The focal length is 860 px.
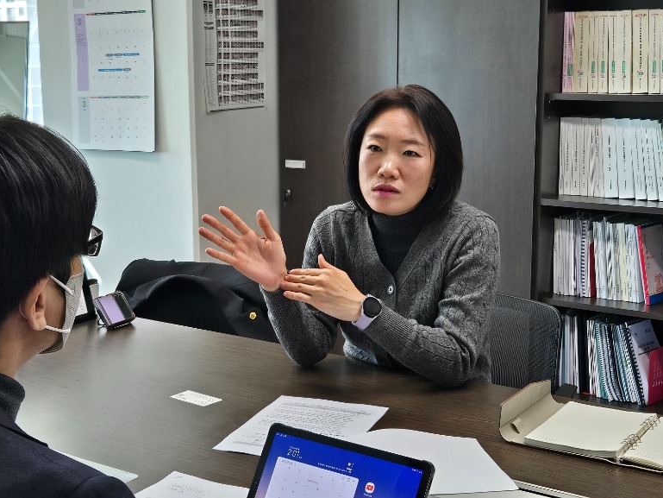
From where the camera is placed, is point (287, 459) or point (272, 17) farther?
point (272, 17)

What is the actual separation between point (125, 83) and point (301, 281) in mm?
2032

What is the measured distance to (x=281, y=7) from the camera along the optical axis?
3804mm

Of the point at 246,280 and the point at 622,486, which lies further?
the point at 246,280

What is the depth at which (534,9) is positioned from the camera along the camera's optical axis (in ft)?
10.4

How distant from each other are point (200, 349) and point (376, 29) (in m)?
1.97

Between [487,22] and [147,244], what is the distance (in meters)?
1.64

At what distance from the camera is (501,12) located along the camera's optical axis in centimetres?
325

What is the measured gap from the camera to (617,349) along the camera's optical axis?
3.27m

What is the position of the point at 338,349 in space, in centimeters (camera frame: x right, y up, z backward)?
(3, -44, -373)

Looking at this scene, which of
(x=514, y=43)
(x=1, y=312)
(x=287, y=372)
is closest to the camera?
(x=1, y=312)

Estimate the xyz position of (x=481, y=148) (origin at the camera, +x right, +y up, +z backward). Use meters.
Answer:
(0.58, 0.39, -3.38)

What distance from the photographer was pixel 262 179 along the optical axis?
12.8 ft

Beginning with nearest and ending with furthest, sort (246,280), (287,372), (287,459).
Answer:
1. (287,459)
2. (287,372)
3. (246,280)

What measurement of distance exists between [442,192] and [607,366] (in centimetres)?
158

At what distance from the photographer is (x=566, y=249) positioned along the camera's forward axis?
11.0 ft

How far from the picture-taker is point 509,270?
3.37 metres

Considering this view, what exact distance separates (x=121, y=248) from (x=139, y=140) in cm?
50

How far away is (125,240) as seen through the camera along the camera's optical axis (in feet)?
12.2

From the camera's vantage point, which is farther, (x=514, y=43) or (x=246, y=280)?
(x=514, y=43)

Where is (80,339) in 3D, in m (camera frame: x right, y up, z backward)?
(-0.62, -0.22, -2.09)

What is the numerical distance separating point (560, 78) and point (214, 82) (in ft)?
4.53

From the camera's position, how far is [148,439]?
1.53 metres
